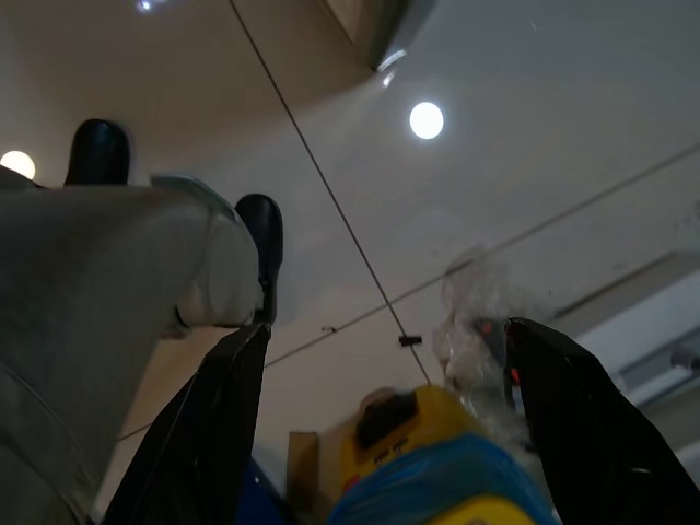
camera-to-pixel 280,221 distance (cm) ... 60.7
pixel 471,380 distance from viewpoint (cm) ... 62.2
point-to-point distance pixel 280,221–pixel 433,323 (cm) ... 26.3
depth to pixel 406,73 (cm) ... 58.6
